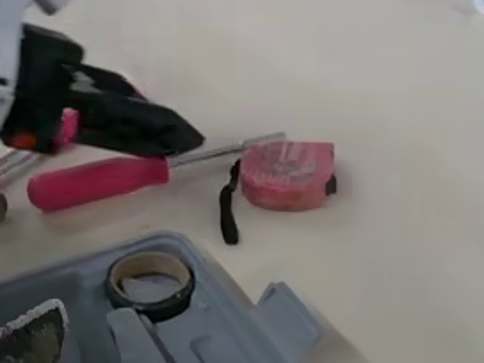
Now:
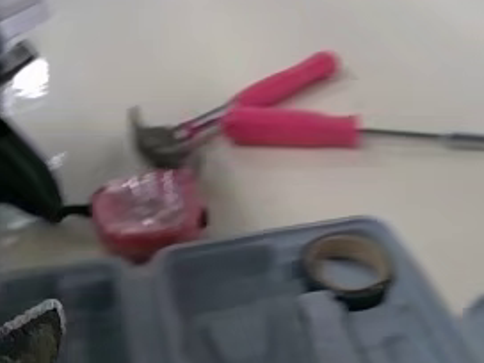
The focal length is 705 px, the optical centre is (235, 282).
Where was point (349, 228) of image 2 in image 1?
[149, 245]
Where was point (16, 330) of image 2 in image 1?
on the gripper
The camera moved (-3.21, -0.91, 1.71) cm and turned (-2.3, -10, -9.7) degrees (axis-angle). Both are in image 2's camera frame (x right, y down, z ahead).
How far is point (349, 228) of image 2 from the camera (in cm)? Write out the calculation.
Match in image 1: (149, 245)
Lens distortion: small
With the camera's turn undone = (149, 245) rotated by (2.3, 10, 9.7) degrees = (282, 213)
Parallax in x = 282 - 349 = -67 px
Pixels from centre = 282 - 235 = 47 px
Depth = (focal length * move right - pixels from centre * move ahead) / parallax = (705 * (-3.21) - 47 * 1.71) / (-67) = (-2263.05 - 80.37) / (-67) = -2343.42 / (-67) = 35.0 cm
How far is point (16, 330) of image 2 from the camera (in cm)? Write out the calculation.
Match in image 1: it moves with the camera, so can't triangulate
Depth ≈ 8.4 cm
